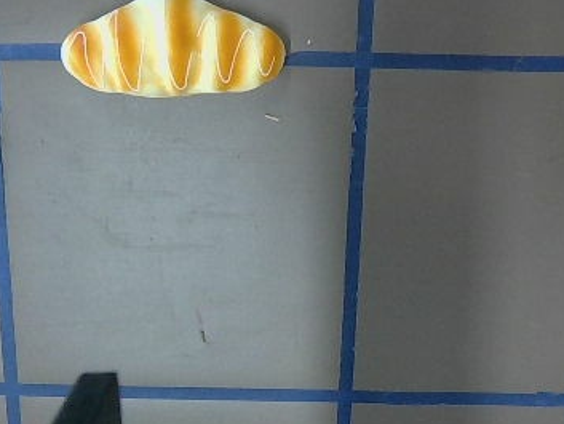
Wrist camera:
[request] Camera distance of the spot at pixel (240,172)?
[reply] ~49.5 cm
[request] Report the depth value at the spot at pixel (488,146).
[reply] ~48.9 cm
[request] Is the separation between the spot at pixel (277,287) and the camera under 100 cm?
[reply] yes
